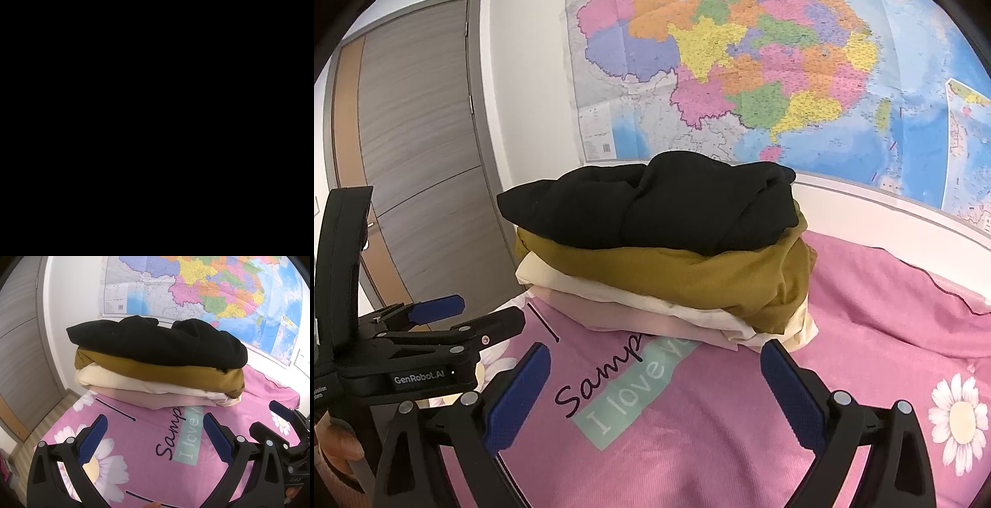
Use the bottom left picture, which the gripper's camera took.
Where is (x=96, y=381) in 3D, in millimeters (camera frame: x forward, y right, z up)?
(277, -147, 1)

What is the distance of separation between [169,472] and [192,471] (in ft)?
0.14

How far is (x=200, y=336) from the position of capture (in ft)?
0.65

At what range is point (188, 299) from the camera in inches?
13.01

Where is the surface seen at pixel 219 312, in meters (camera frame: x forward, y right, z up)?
(0.314, 0.222, 0.238)

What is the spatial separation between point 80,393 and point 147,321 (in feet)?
3.77

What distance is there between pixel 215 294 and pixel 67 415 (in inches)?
22.00

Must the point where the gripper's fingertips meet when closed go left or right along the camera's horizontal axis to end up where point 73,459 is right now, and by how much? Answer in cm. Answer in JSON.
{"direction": "left", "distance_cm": 4.5}

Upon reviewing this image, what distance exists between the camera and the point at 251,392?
0.36m

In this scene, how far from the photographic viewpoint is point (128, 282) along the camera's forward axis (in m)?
0.35

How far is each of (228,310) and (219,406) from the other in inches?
12.69

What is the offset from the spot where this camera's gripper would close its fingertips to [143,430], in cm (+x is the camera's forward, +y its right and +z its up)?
(9.5, -2.2, -6.4)

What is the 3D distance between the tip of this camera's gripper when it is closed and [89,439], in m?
0.08

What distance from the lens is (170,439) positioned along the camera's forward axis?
21.4 cm

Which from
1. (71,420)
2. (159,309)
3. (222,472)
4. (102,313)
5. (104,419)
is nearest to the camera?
(104,419)

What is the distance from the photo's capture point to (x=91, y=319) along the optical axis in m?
0.51

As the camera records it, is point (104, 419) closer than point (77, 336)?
Yes

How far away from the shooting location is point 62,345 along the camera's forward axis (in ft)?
2.41

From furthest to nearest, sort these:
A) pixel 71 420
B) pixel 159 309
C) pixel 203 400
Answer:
pixel 159 309, pixel 203 400, pixel 71 420

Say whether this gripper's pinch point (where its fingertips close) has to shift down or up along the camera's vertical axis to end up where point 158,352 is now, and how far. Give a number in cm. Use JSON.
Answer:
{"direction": "up", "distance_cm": 8.4}

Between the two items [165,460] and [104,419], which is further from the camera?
[165,460]

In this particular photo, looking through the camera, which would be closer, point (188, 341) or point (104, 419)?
point (104, 419)

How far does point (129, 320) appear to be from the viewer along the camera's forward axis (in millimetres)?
224

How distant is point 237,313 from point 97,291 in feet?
1.98

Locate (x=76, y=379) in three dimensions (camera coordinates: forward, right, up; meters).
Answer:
(0.310, -0.243, 0.005)

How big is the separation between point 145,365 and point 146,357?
0.02 m

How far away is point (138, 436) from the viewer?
21.5cm
